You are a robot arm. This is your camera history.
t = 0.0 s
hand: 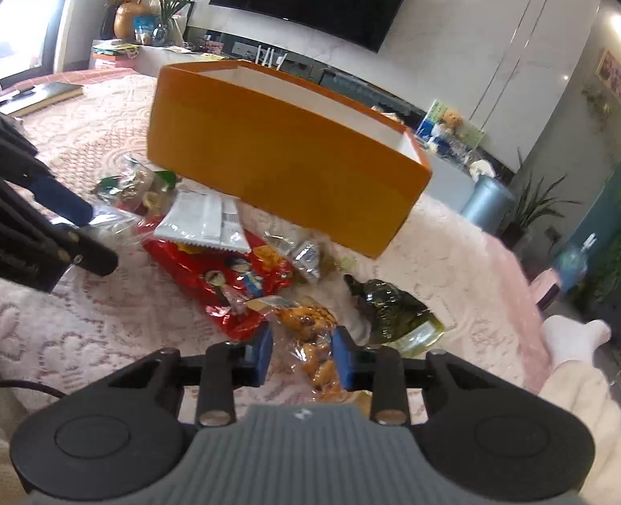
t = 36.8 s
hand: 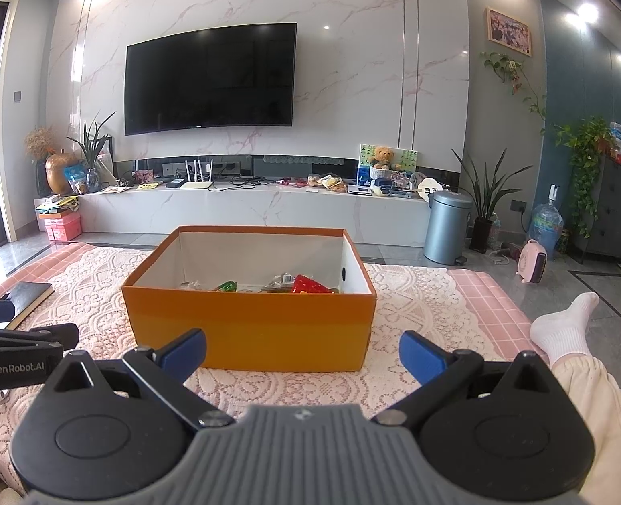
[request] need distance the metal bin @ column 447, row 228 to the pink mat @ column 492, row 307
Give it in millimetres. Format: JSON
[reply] {"result_mm": 1164}
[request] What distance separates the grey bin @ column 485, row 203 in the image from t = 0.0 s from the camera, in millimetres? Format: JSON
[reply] {"result_mm": 1418}
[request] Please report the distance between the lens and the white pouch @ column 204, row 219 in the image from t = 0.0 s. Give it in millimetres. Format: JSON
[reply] {"result_mm": 214}
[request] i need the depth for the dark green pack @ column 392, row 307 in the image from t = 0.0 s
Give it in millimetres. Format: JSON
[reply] {"result_mm": 243}
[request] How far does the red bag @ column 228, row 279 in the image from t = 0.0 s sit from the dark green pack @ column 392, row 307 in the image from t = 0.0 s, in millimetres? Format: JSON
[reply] {"result_mm": 136}
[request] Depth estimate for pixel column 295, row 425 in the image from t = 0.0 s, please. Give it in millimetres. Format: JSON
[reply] {"result_mm": 52}
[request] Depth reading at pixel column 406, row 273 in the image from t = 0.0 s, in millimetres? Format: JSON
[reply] {"result_mm": 328}
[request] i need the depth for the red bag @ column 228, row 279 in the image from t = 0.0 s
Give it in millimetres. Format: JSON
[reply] {"result_mm": 193}
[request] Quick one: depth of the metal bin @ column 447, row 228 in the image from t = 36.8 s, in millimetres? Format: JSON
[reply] {"result_mm": 1570}
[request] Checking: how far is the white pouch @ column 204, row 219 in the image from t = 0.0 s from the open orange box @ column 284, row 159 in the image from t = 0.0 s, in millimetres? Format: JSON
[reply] {"result_mm": 105}
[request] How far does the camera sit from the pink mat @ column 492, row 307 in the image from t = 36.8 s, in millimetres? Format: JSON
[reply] {"result_mm": 510}
